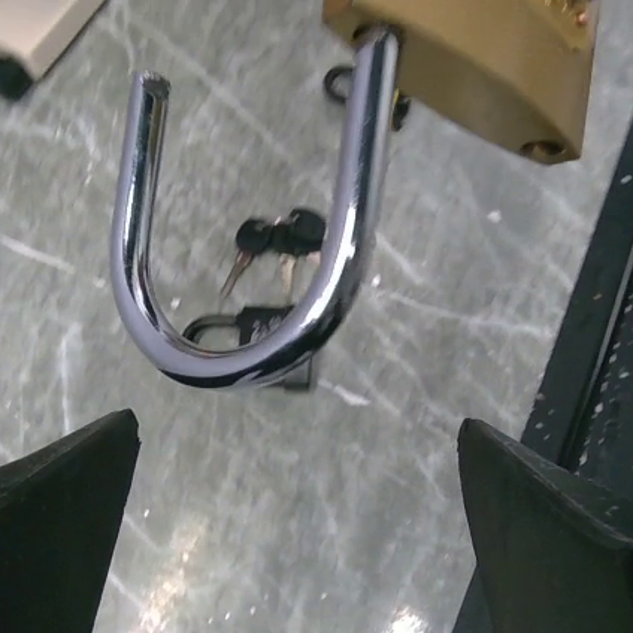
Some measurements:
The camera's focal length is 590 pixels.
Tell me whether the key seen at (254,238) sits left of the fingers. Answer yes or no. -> yes
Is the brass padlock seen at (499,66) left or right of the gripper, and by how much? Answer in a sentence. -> Relative to the jaws, the side-to-side position of the brass padlock seen at (499,66) is 0.036 m to the right.
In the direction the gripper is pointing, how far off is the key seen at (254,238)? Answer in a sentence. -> In the gripper's forward direction, the gap from the tips to the key seen at (254,238) measures 0.252 m.
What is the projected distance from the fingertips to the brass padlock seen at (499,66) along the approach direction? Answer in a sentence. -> The gripper's remaining advance to be level with the brass padlock seen at (499,66) is 0.021 m.
